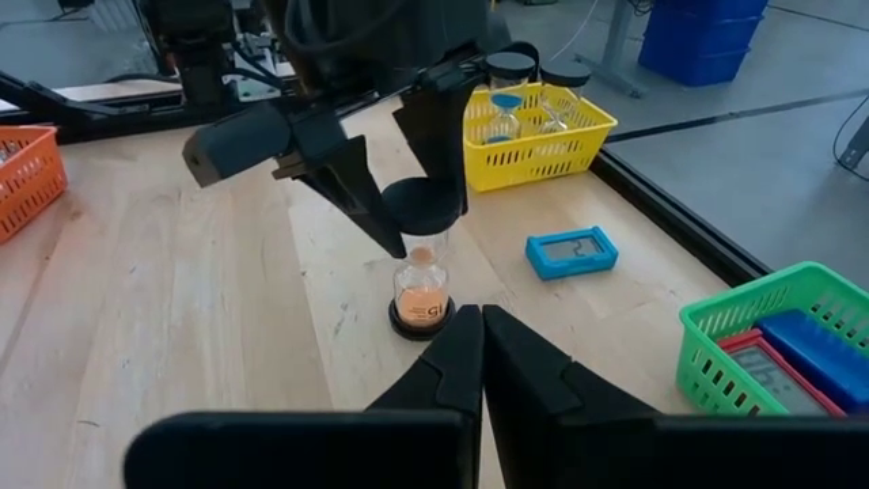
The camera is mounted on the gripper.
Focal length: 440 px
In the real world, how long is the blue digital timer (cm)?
6.7 cm
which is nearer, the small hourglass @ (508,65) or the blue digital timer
the blue digital timer
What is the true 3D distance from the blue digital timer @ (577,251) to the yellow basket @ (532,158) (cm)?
10.9 cm
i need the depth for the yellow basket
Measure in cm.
40.8 cm
